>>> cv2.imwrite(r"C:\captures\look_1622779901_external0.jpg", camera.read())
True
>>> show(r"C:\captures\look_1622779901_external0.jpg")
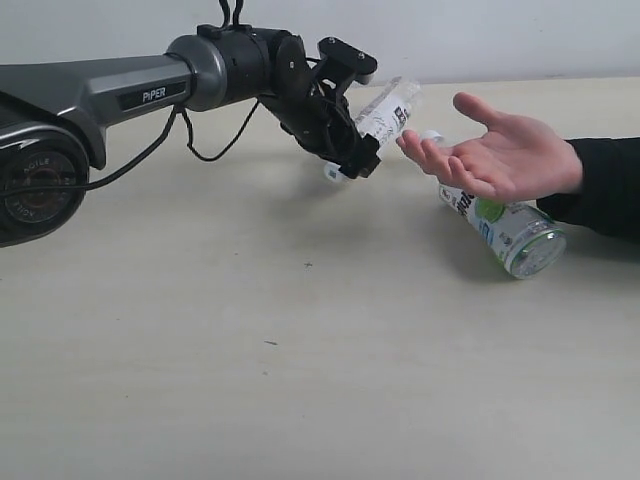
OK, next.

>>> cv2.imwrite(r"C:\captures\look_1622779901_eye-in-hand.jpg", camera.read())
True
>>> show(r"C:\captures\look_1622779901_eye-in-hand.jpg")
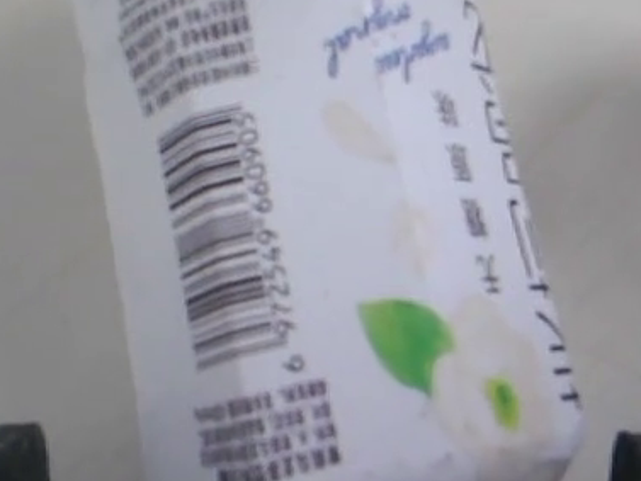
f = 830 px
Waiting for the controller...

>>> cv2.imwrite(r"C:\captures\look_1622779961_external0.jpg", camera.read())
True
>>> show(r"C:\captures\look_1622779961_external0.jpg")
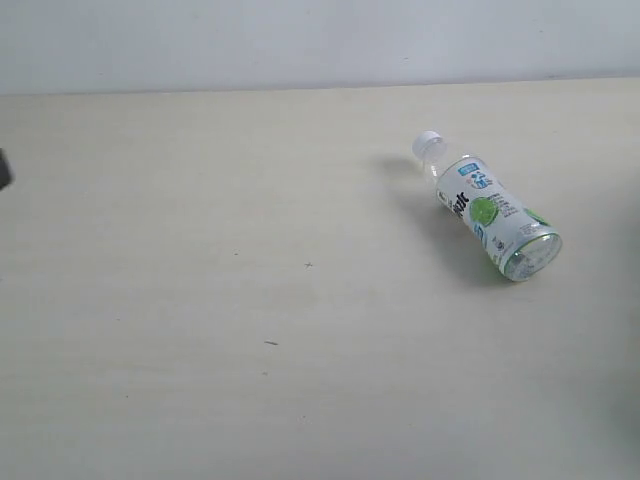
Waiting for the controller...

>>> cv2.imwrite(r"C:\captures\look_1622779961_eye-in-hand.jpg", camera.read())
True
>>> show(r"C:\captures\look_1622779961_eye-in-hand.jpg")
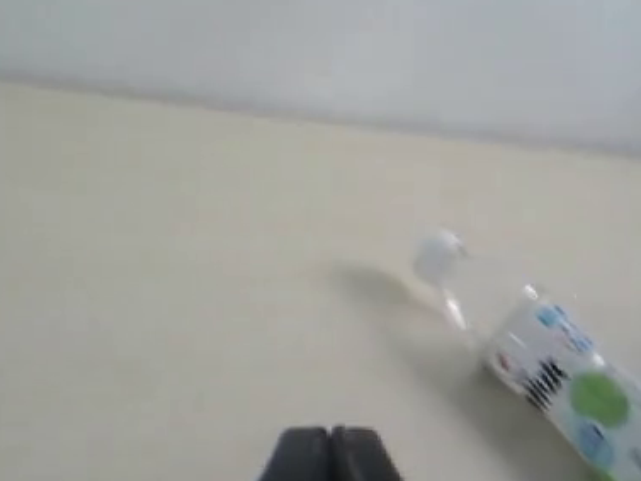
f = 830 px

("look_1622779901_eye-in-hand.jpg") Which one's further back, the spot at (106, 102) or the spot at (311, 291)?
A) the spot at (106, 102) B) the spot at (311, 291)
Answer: A
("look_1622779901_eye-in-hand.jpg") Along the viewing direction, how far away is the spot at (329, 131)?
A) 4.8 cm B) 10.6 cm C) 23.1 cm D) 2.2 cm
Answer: B
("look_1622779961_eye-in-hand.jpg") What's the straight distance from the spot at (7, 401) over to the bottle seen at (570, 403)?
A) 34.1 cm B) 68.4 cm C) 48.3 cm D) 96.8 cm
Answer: A
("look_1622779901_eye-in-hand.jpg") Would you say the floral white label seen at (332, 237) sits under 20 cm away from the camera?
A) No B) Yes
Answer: B
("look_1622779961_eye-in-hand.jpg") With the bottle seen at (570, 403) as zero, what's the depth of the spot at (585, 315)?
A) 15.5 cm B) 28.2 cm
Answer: A
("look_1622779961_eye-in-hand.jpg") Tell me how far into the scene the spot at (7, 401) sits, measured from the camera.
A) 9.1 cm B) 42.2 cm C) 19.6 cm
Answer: B
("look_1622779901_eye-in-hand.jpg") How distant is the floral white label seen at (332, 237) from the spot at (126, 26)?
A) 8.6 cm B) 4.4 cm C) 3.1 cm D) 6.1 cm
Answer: B
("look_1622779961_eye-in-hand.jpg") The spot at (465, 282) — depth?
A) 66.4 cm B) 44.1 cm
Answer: A
